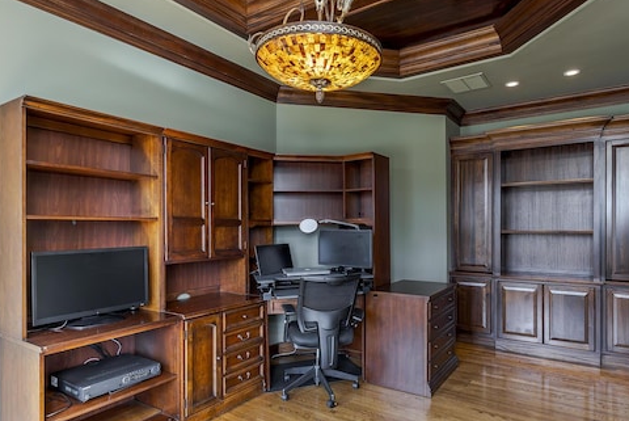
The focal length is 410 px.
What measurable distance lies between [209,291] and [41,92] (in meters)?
1.80

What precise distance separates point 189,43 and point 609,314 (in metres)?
4.31

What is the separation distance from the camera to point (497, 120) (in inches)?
181

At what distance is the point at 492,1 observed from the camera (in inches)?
111

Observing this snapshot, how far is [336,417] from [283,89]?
3.03 m

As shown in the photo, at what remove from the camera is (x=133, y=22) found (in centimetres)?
289

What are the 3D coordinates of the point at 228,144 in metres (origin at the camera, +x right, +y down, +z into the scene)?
(-0.65, -0.51, 3.23)

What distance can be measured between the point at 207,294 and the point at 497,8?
123 inches

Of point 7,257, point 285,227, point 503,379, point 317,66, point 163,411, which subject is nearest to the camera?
point 317,66

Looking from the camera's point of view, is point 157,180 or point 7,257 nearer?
point 7,257

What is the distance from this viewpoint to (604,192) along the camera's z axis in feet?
11.9

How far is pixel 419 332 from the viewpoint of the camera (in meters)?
3.11

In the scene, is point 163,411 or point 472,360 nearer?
point 163,411

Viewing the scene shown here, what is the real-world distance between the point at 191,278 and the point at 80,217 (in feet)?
3.57

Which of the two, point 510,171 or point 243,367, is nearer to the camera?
point 243,367

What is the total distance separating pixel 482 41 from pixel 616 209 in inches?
79.0

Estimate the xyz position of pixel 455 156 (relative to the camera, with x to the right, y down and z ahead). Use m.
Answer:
(1.58, -0.60, 4.45)

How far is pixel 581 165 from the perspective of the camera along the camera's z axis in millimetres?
4139

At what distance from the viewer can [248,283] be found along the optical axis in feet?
11.4

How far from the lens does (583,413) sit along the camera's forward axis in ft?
8.83

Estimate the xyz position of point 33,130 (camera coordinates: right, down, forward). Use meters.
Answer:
(-1.61, -0.46, 2.48)

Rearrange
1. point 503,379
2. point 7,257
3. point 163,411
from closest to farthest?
point 7,257
point 163,411
point 503,379

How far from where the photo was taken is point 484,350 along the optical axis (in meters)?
4.08
